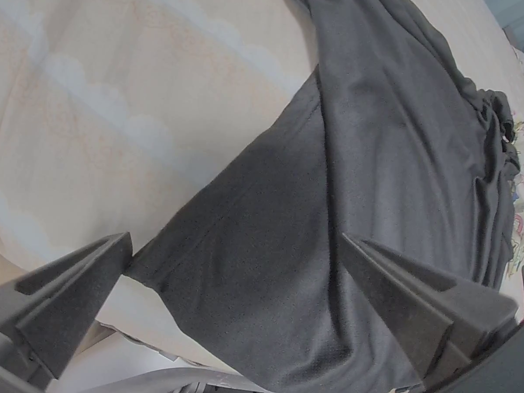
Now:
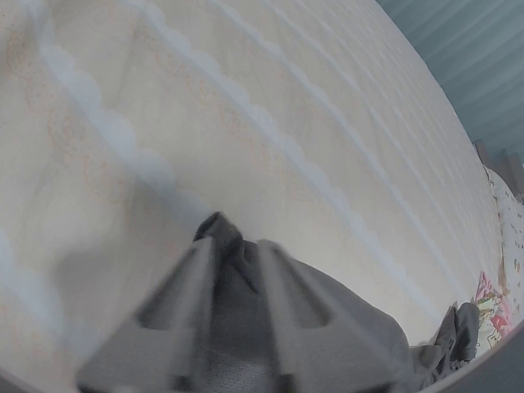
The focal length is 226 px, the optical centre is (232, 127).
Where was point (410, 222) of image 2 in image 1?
out of view
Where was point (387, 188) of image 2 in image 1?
out of view
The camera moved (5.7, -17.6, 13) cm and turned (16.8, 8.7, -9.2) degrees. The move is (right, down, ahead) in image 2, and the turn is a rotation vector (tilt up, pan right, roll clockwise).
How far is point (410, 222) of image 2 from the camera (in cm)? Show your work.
In image 1: out of view, so can't triangulate
Estimated depth ≈ 20.1 cm
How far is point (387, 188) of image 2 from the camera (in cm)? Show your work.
In image 1: out of view, so can't triangulate
Estimated depth ≈ 19.9 cm
